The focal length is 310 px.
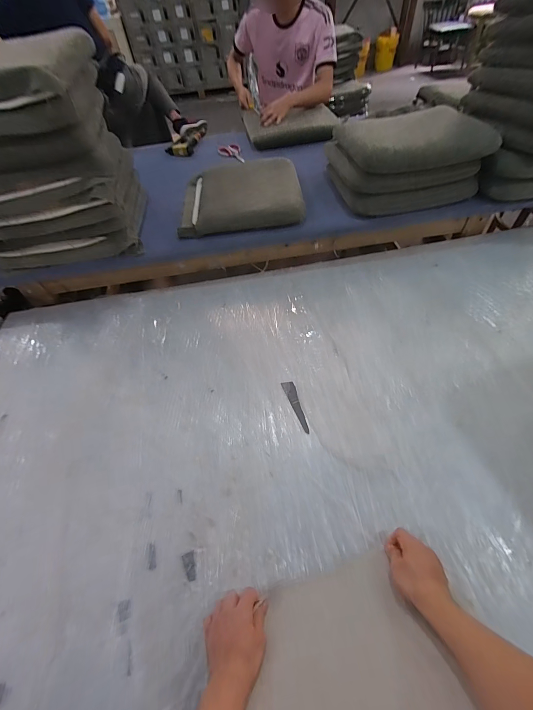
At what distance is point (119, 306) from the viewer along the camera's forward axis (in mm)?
1097

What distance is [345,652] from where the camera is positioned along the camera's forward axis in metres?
0.468

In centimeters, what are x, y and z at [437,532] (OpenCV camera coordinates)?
(34.6, 35.8, 63.0)

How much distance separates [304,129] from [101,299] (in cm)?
115.2

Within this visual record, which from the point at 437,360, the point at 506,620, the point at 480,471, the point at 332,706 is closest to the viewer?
the point at 332,706

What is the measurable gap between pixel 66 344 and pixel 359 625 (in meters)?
1.054

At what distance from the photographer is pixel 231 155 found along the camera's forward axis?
57.34 inches

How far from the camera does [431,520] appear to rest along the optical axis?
64.1 centimetres

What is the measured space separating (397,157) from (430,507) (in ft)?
3.161

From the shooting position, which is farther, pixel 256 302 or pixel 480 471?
pixel 256 302

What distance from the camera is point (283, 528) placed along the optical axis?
2.166ft

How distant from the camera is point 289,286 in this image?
1087 mm

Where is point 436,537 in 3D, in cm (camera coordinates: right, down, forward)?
(34.1, 36.7, 62.6)

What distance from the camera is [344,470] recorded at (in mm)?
707

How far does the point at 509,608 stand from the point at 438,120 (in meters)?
1.332

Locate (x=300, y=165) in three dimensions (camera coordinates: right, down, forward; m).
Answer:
(0.153, -0.856, 1.403)

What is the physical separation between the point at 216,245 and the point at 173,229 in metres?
0.172

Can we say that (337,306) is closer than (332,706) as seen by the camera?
No

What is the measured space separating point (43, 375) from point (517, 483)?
125.3 centimetres

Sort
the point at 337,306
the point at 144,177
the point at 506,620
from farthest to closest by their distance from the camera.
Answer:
the point at 144,177 → the point at 337,306 → the point at 506,620

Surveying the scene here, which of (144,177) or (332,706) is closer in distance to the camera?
(332,706)

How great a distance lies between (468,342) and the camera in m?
0.894

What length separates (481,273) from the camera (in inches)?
41.16
